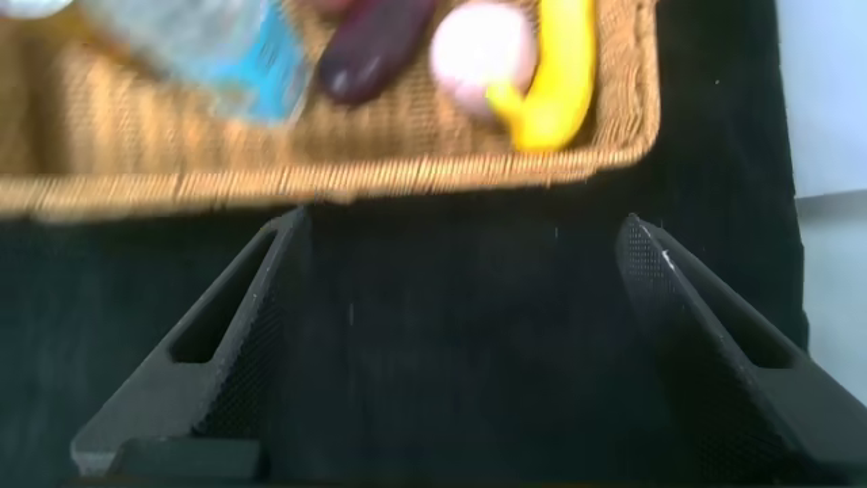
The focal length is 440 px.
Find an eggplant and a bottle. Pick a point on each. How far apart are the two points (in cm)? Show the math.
Eggplant: at (371, 49), depth ~ 27.8 cm
Bottle: at (221, 45), depth ~ 18.1 cm
Difference across the image ~ 6.5 cm
Depth difference = 27.8 - 18.1 = 9.7 cm
Straight-line distance = sqrt(difference across the image**2 + depth difference**2) = sqrt(6.5**2 + 9.7**2) = 11.7 cm
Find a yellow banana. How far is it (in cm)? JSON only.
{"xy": [543, 117], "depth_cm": 26.2}
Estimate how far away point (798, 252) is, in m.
0.318
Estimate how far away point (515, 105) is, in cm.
26.4
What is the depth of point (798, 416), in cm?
7.0
